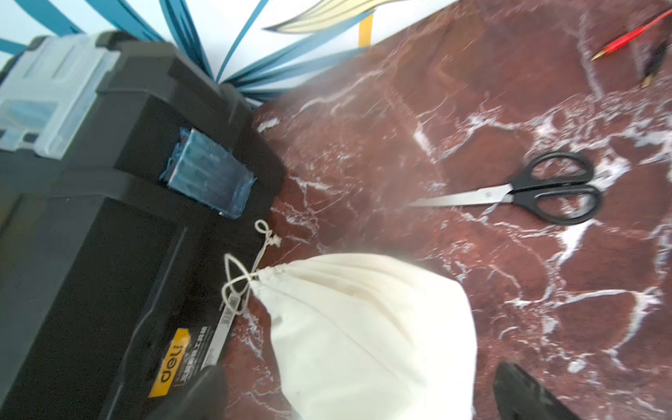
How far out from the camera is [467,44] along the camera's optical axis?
0.339 m

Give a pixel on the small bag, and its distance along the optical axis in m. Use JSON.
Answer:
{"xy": [371, 323], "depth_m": 0.175}

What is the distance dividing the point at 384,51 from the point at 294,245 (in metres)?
0.268

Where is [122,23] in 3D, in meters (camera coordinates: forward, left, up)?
(0.307, 0.213, 0.175)

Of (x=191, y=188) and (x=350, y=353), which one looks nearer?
(x=350, y=353)

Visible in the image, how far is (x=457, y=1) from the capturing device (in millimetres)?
368

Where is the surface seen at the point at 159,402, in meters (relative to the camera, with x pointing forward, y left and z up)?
(0.238, 0.141, -0.146)

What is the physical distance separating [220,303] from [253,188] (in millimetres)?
111

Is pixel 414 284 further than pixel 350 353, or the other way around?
pixel 414 284

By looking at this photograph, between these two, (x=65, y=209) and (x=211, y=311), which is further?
(x=211, y=311)

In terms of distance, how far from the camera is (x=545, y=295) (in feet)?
0.751

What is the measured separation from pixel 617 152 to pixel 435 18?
261 mm

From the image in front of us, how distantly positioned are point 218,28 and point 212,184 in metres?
0.193

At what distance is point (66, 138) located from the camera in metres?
0.200

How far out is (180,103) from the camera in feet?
0.718

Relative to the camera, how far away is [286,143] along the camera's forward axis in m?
0.381

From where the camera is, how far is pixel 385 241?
0.958 ft

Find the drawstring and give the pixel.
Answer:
(239, 287)

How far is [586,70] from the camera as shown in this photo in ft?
0.916
